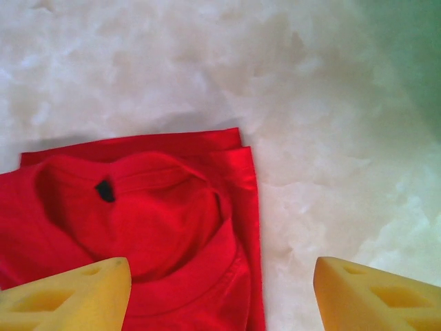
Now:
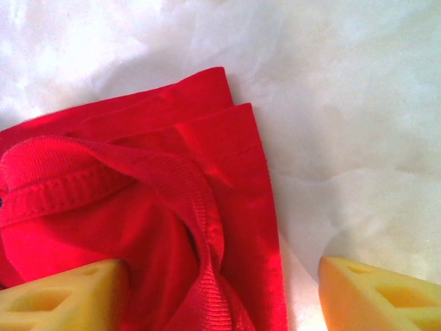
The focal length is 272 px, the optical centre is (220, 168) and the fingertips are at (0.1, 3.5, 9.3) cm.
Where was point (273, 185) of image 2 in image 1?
[258, 190]
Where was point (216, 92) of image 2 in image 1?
[232, 138]
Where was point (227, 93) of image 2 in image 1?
[238, 140]
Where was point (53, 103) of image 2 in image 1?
[126, 131]
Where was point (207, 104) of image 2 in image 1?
[227, 144]
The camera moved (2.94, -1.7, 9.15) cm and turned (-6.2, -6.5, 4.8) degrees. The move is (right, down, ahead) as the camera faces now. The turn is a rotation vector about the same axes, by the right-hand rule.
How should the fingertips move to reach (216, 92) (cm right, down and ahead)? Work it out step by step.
In image 1: (232, 138)
Lens distortion: small
Corrected for the turn = (232, 138) rotated by (6.2, 6.5, -4.8) degrees = (260, 105)
Parallax in x = 260 - 216 = 44 px
Pixels from centre = 260 - 220 = 40 px
Depth = (focal length · move right - pixels from centre · move ahead) / parallax = (272 · 2.94 - 40 · 9.15) / 44 = (799.68 - 366) / 44 = 433.68 / 44 = 9.9 cm
Right of the camera = (x - centre x) · depth / focal length = (216 - 220) · 9.9 / 272 = -0.1 cm
Down from the camera = (y - centre y) · depth / focal length = (92 - 168) · 9.9 / 272 = -2.8 cm
From the fingertips = (right, down, depth) - fingertips = (-0.1, -2.8, 9.9) - (0.1, 3.5, 9.3) = (-0.2, -6.3, 0.6) cm
Between the fingers? no
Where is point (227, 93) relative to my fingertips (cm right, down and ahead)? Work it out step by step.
In image 1: (238, 140)
Lens distortion: small
Corrected for the turn = (238, 140) rotated by (6.2, 6.5, -4.8) degrees = (266, 106)
Parallax in x = 266 - 227 = 39 px
Pixels from centre = 266 - 220 = 46 px
Depth = (focal length · move right - pixels from centre · move ahead) / parallax = (272 · 2.94 - 46 · 9.15) / 39 = (799.68 - 420.9) / 39 = 378.78 / 39 = 9.7 cm
Right of the camera = (x - centre x) · depth / focal length = (227 - 220) · 9.7 / 272 = 0.2 cm
Down from the camera = (y - centre y) · depth / focal length = (93 - 168) · 9.7 / 272 = -2.7 cm
From the fingertips = (right, down, depth) - fingertips = (0.2, -2.7, 9.7) - (0.1, 3.5, 9.3) = (0.1, -6.2, 0.4) cm
Between the fingers? no
